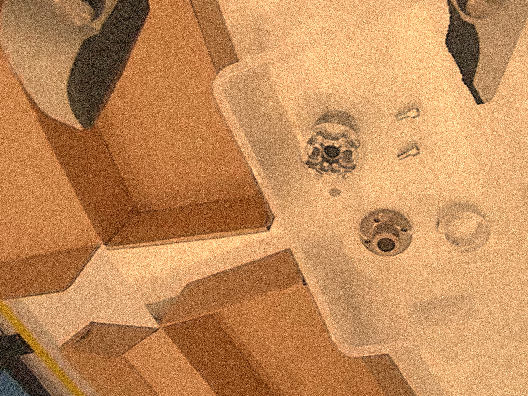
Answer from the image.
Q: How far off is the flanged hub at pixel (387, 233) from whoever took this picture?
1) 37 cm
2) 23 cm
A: 1
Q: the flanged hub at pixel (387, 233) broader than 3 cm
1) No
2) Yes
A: 2
